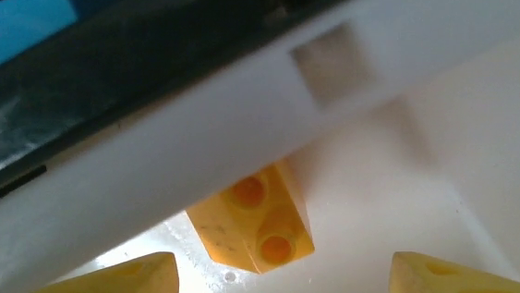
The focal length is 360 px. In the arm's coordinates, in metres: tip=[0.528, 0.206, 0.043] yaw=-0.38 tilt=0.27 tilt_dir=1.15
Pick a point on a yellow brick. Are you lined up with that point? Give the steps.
Yellow brick: pixel (250, 225)
Where the gripper would land: (284, 261)
Offset right in the image ≈ -0.009 m
Offset up in the image ≈ 0.011 m
Image right, in the arm's axes = (cos(yaw), sin(yaw)) = (cos(-0.38), sin(-0.38)) = (0.929, -0.371)
Image up, in the arm's axes = (-sin(yaw), cos(yaw)) = (0.371, 0.929)
Move = offset right * image right + offset up * image up = -0.009 * (0.929, -0.371) + 0.011 * (0.371, 0.929) = (-0.004, 0.014) m
New position = tip + move = (0.528, 0.206) + (-0.004, 0.014) = (0.524, 0.220) m
Distance to move = sqrt((-0.004)^2 + 0.014^2) = 0.015 m
Lined up (within 0.02 m)? 0.015 < 0.02, so yes
